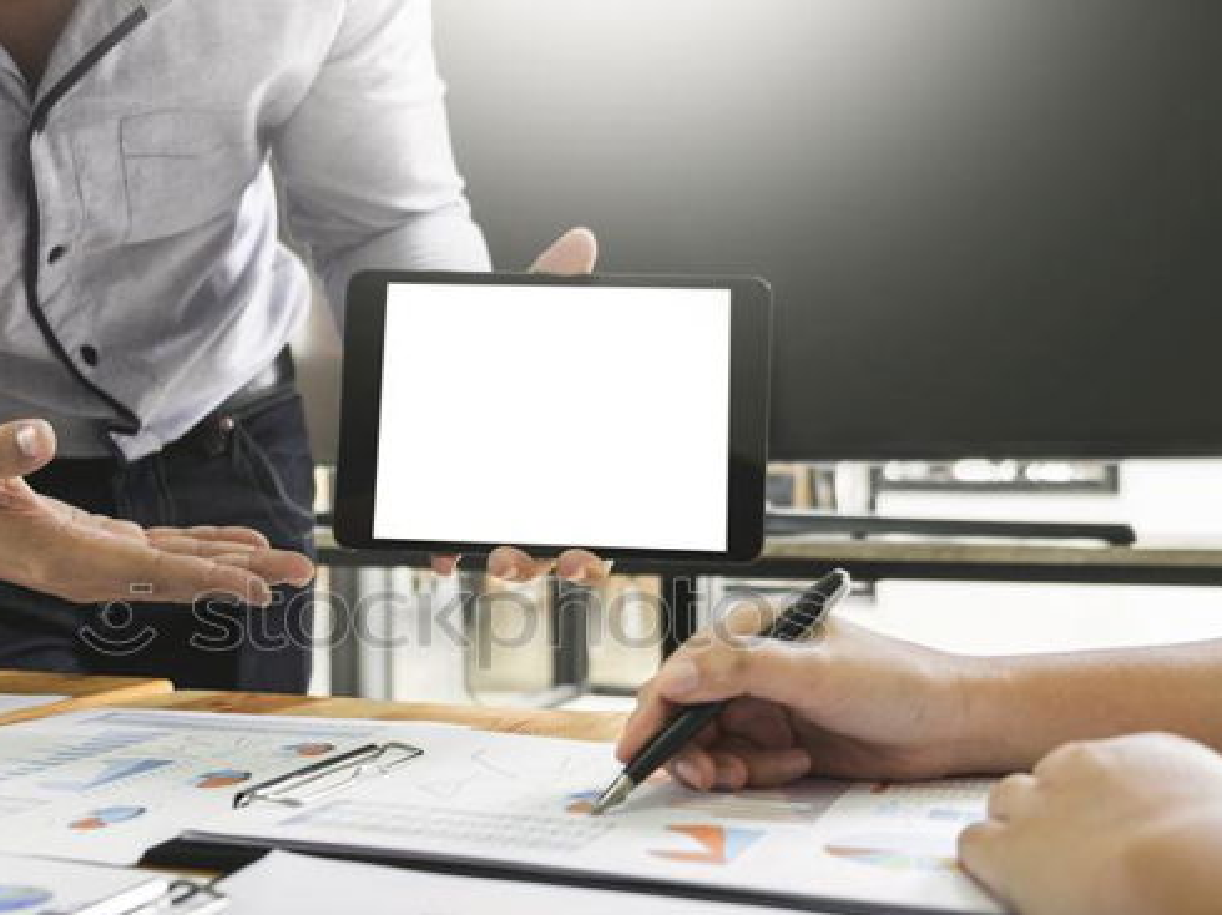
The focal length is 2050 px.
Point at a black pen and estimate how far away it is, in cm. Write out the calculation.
Position in the image: (707, 714)
Edge pixels: (594, 814), (849, 574)
Size in pixels = √((849 - 594)² + (814 - 574)²) = 350 px
Real size ≈ 11.7 cm
Depth = focal length · real size / size in pixels = 2050 · 11.7 / 350 = 68.5 cm
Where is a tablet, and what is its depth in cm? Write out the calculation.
Position in the image: (554, 417)
Edge pixels: (345, 412), (764, 417)
Size in pixels = √((764 - 345)² + (417 - 412)²) = 419 px
Real size ≈ 16.9 cm
Depth = focal length · real size / size in pixels = 2050 · 16.9 / 419 = 82.7 cm
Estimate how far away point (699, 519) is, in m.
0.816
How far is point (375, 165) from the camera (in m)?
1.070
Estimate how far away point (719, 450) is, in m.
0.812
